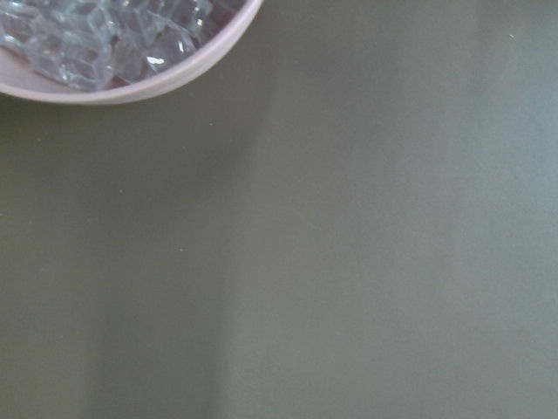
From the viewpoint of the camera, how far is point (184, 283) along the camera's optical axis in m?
0.278

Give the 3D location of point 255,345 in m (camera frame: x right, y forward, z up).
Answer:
(-0.017, 0.280, -0.095)

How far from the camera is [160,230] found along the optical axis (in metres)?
0.277

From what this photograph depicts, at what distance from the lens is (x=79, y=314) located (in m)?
0.277

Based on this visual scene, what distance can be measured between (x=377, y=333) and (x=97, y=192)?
0.216 metres

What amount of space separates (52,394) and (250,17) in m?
0.277

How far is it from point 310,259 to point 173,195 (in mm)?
104

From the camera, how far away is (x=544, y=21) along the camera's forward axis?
0.276 meters

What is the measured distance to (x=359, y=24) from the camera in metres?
0.275

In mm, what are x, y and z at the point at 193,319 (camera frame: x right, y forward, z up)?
(-60, 279, -77)

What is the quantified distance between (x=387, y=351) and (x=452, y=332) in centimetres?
4.7

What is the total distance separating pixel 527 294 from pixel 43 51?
346 mm

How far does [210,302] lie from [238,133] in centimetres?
11.8

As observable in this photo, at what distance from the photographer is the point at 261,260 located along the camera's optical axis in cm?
27.8

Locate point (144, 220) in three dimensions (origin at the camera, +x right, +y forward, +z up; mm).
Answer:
(-93, 276, -8)

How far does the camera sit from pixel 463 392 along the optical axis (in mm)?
283

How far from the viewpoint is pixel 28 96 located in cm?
18.0

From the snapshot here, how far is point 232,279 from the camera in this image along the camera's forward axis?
27.8cm
